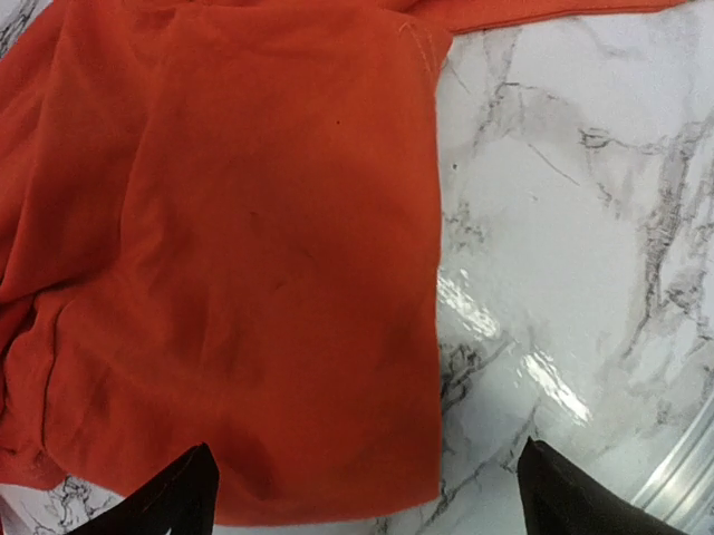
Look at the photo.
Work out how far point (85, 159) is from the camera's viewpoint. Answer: Roughly 7.9 cm
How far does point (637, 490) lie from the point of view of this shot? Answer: Roughly 12.1 cm
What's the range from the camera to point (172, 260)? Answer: Roughly 9.9 cm
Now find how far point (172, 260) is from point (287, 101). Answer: Roughly 5.5 cm
